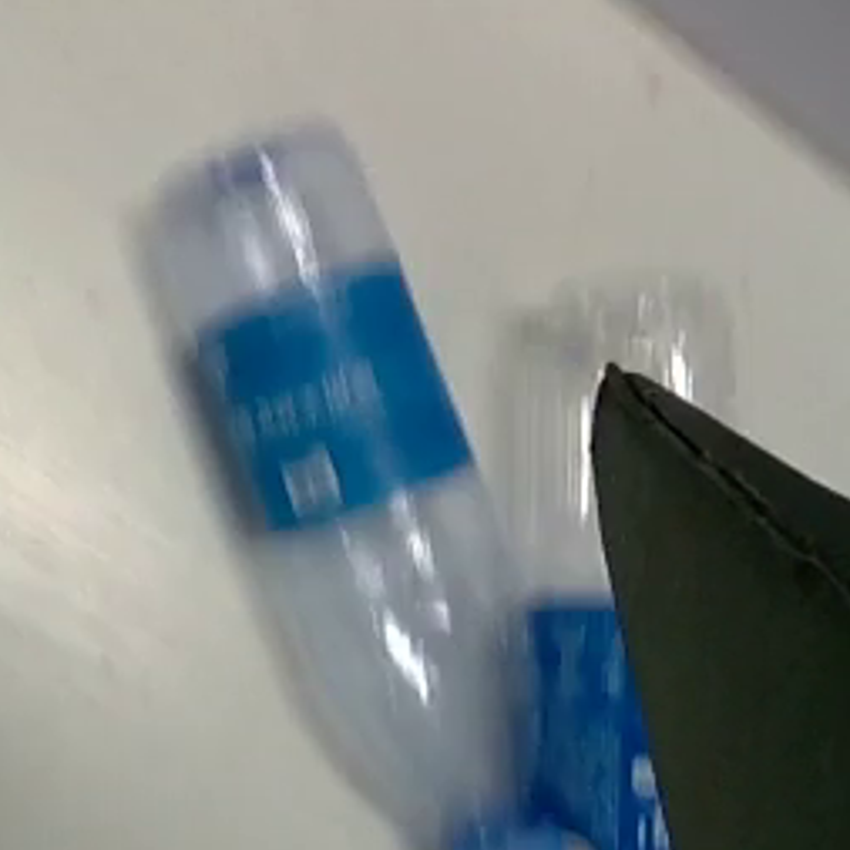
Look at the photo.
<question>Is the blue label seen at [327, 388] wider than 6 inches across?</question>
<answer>no</answer>
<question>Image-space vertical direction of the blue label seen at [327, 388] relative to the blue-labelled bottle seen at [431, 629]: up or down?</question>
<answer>up</answer>
